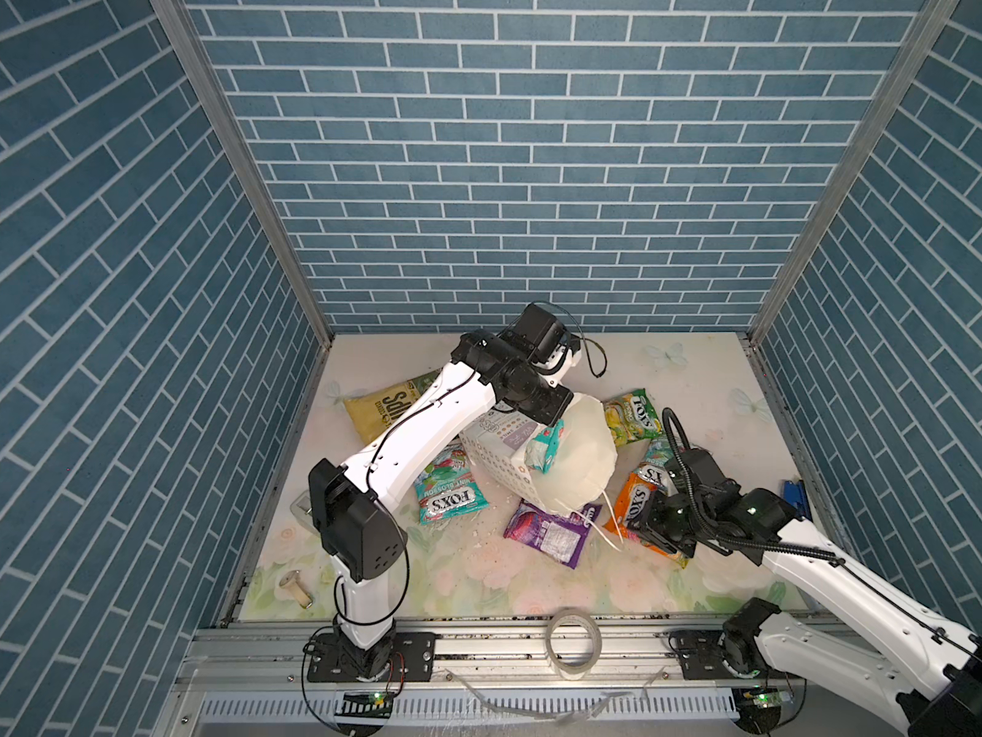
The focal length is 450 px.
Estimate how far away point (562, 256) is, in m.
1.073
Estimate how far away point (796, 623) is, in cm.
62.1
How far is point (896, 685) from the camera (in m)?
0.485
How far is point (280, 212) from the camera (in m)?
0.991
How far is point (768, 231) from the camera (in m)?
1.032
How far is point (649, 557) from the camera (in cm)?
86.2
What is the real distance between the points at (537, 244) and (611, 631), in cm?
80.7
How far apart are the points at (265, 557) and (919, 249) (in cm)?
128.9
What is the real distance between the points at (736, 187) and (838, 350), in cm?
40.6
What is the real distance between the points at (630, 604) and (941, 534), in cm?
51.0
